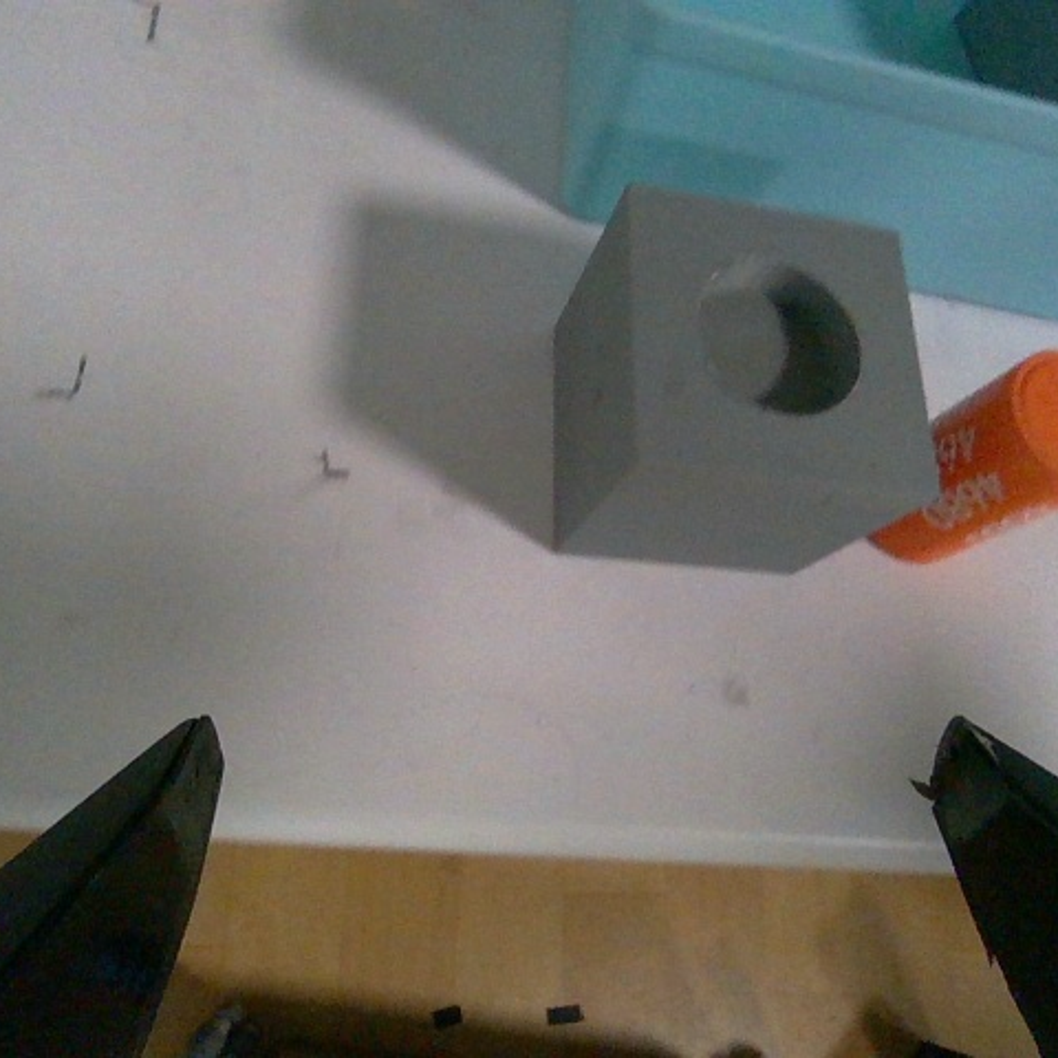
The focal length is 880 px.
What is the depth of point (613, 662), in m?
0.290
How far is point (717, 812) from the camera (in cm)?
28.0
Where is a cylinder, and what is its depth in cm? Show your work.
Position in the image: (1010, 455)
Endpoints: (970, 399), (1023, 520)
Apparent span = √((1023 - 970)² + (520 - 399)²) = 132 px
Real span ≈ 4.2 cm
Distance from the camera = focal length · real span / apparent span = 880 · 4.2 / 132 = 28.0 cm
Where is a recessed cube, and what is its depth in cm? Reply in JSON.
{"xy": [735, 389], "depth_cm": 25.5}
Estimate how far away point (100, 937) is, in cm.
7.5
